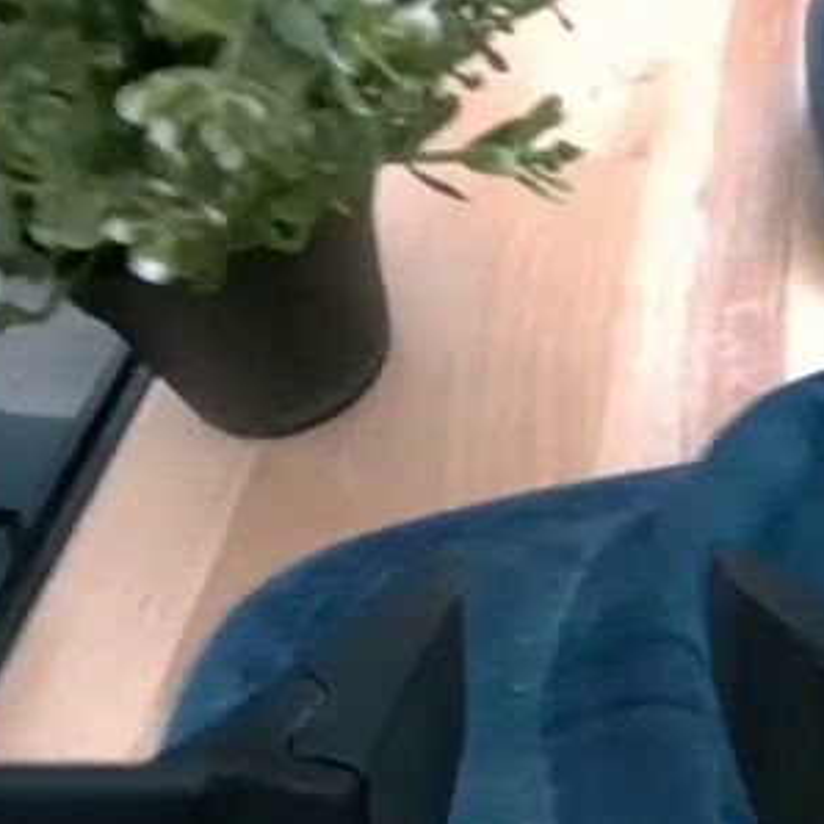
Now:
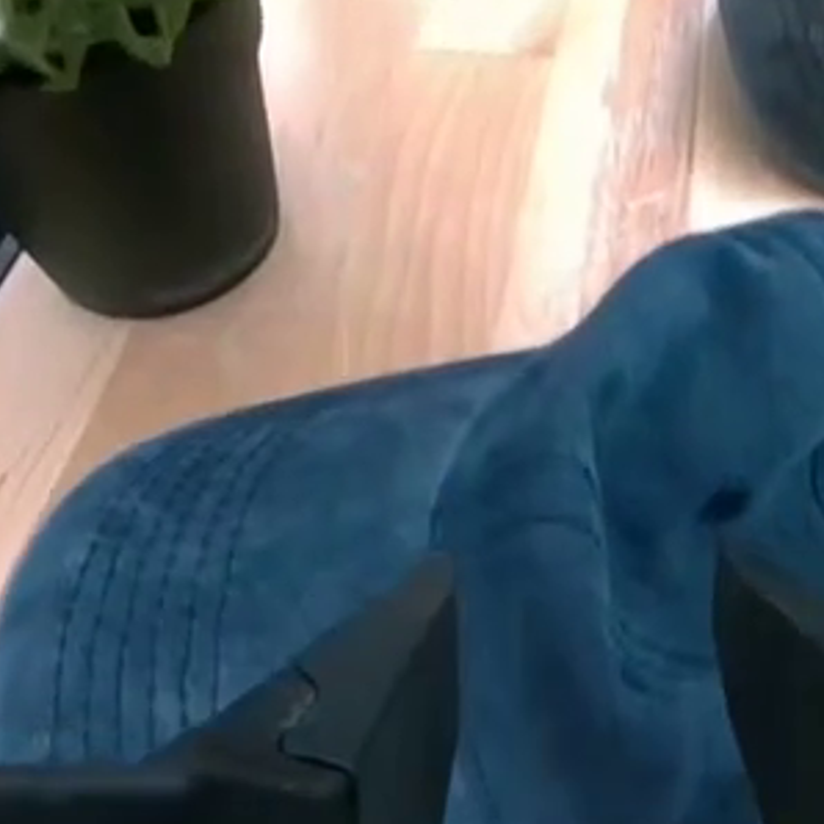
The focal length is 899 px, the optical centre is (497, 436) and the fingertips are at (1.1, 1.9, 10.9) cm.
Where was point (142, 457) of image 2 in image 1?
[280, 594]
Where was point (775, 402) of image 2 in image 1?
out of view
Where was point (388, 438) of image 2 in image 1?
[507, 580]
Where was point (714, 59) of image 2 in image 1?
[807, 161]
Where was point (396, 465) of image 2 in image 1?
[516, 612]
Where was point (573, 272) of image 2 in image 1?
[673, 385]
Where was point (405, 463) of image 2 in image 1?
[524, 609]
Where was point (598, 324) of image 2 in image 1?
[704, 483]
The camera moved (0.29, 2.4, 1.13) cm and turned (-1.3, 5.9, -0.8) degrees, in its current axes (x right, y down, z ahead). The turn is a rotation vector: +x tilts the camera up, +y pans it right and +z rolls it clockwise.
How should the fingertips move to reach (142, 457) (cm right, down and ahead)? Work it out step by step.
Match in image 1: (280, 594)
Lens distortion: small
With the camera's turn undone = (280, 594) rotated by (1.3, -5.9, 0.8) degrees = (178, 574)
Parallax in y = 574 - 457 = 117 px
Pixels from centre = 574 - 436 = 138 px
Depth = (focal length · move down - pixels from centre · move ahead) / parallax = (899 · 2.4 - 138 · 1.13) / 117 = (2157.6 - 155.94) / 117 = 2001.66 / 117 = 17.1 cm
Right of the camera = (x - centre x) · depth / focal length = (142 - 497) · 17.1 / 899 = -6.8 cm
Down from the camera = (y - centre y) · depth / focal length = (457 - 436) · 17.1 / 899 = 0.4 cm
From the fingertips = (right, down, depth) - fingertips = (-6.8, 0.4, 17.1) - (1.1, 1.9, 10.9) = (-7.9, -1.5, 6.2) cm
Between the fingers? no
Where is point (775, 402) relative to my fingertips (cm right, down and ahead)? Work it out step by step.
Match in image 1: out of view, so can't triangulate
Depth by eye ≈ 16.1 cm
Right of the camera = (x - centre x) · depth / focal length = (775 - 497) · 16.1 / 899 = 5.0 cm
Down from the camera = (y - centre y) · depth / focal length = (402 - 436) · 16.1 / 899 = -0.6 cm
From the fingertips = (right, down, depth) - fingertips = (5.0, -0.6, 16.1) - (1.1, 1.9, 10.9) = (3.9, -2.5, 5.2) cm
Between the fingers? no
